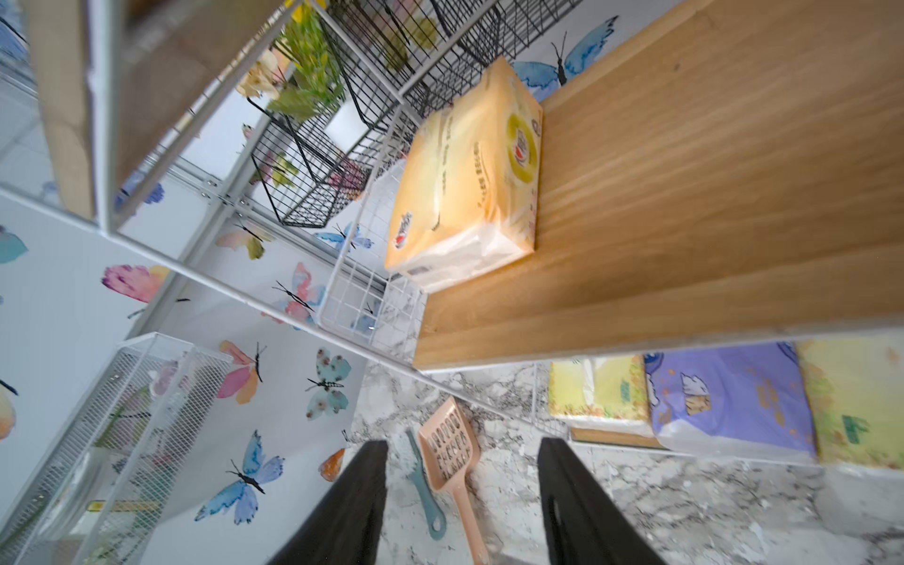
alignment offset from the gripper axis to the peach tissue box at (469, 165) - right 0.7 cm, up 6.2 cm
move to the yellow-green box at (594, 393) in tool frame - right 13.4 cm, down 14.0 cm, forward 16.6 cm
